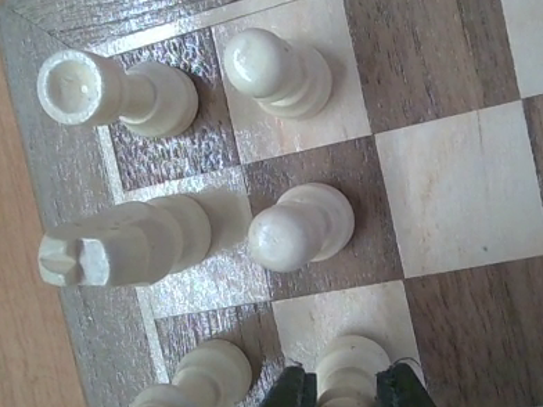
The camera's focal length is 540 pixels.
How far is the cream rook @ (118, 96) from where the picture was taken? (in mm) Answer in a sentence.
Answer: The camera is separated from the cream rook @ (118, 96) by 100 millimeters.
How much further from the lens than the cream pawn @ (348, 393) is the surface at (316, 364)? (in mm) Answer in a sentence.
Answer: The depth gap between the cream pawn @ (348, 393) and the farther surface at (316, 364) is 27 millimeters.
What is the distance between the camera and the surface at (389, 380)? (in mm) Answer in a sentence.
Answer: From where the picture was taken, the surface at (389, 380) is about 79 millimeters away.
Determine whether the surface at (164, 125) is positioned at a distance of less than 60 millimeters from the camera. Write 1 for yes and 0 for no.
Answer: 0
